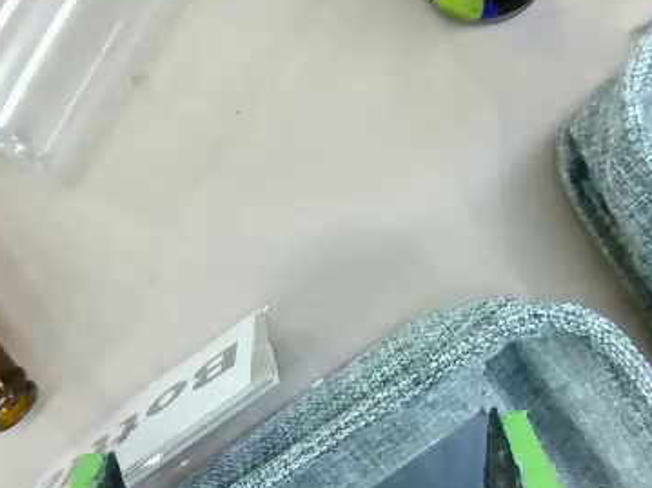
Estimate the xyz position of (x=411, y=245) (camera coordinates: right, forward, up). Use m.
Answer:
(0.032, 0.249, -0.001)

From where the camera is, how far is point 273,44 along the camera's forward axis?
266 mm

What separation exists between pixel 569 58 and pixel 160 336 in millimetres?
201

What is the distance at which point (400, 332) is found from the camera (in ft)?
0.769

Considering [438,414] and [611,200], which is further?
[438,414]

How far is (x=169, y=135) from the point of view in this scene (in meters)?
0.264

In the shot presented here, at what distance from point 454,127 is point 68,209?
16.3cm

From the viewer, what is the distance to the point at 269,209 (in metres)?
0.255

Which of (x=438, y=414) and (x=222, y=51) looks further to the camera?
(x=222, y=51)

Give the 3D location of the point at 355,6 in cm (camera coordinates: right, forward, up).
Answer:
(1.3, 26.6, 10.0)

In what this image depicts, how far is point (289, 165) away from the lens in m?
0.257

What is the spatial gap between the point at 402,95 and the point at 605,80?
8.6 cm

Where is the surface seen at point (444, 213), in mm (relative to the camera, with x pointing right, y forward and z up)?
(45, 250, 12)

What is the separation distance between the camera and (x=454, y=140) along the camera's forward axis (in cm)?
25.3

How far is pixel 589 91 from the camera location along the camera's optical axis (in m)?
0.252

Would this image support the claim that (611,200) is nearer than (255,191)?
Yes

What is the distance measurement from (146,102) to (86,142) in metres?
0.031

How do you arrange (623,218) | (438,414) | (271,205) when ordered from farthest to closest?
(271,205) → (438,414) → (623,218)

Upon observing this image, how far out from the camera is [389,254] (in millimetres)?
249

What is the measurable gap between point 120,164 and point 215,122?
0.043m

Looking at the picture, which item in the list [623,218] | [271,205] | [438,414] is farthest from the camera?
[271,205]

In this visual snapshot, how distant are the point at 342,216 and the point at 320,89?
53 millimetres

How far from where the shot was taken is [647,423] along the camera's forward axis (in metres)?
0.165
